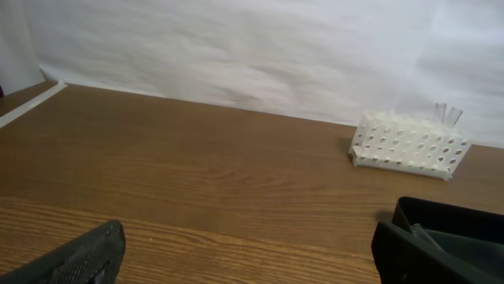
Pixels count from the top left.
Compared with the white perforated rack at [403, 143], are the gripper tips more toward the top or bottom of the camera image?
bottom
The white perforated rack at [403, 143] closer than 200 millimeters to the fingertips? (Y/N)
N
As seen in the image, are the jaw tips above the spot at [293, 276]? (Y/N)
Y
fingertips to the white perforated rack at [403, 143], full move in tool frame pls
right by 255 millimeters, down by 127 millimeters, forward by 346 millimeters
